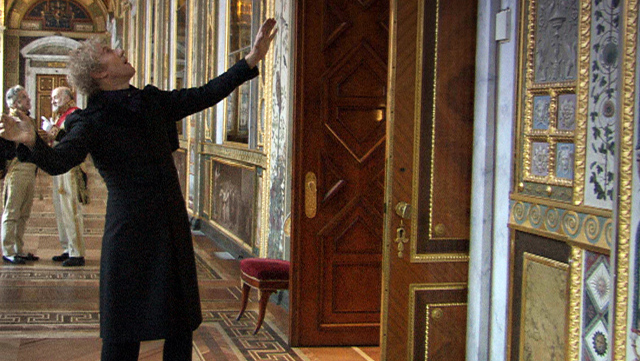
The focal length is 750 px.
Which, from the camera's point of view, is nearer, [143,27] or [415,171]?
[415,171]

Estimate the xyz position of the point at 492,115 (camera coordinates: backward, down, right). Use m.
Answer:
(-3.34, -0.29, 0.75)

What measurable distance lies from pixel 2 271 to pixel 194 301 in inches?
178

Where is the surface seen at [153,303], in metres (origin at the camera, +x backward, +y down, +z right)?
(-2.83, 0.47, -0.63)

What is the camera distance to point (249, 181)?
7.35 meters

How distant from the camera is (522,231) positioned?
10.3 feet

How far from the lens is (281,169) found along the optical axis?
229 inches

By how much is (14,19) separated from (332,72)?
30.4 m

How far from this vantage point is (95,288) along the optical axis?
6.28 metres

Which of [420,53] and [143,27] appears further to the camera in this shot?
[143,27]

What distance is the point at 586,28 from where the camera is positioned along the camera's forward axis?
265 centimetres

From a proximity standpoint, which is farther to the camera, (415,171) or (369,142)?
(369,142)

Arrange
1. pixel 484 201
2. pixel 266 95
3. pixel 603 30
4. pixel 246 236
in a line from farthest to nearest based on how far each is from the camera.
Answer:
pixel 246 236 > pixel 266 95 > pixel 484 201 > pixel 603 30

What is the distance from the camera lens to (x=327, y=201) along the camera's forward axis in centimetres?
468

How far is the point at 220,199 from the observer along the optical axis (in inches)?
345

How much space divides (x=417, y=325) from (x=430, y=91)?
1084 millimetres

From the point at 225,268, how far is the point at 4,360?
3.28 meters

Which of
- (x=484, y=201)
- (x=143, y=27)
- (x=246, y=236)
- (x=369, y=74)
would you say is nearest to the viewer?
(x=484, y=201)

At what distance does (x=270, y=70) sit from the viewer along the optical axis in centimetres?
612

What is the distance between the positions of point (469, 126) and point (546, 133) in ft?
1.99

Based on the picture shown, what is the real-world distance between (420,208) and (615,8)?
130 centimetres

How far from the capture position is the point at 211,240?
362 inches

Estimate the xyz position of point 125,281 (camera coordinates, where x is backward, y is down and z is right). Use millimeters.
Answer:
(-2810, 384, -738)
